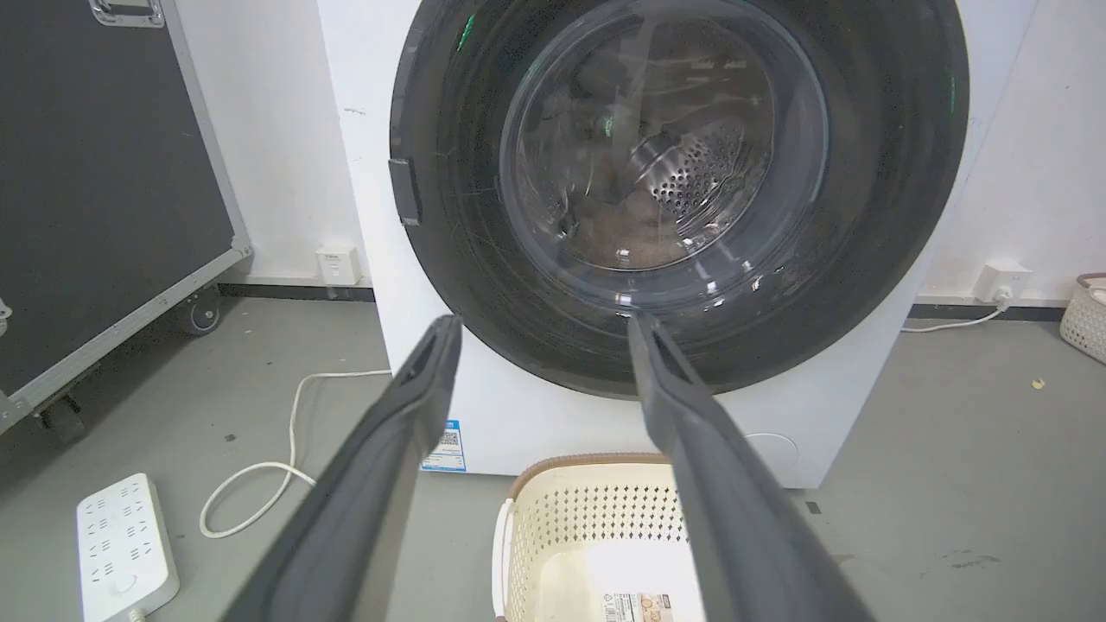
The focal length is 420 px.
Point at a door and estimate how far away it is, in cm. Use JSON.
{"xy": [889, 215], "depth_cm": 36.4}
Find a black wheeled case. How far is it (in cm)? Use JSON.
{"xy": [95, 173], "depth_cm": 70.2}
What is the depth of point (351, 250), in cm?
109.3
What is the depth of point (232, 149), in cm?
98.2
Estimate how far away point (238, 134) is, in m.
0.962
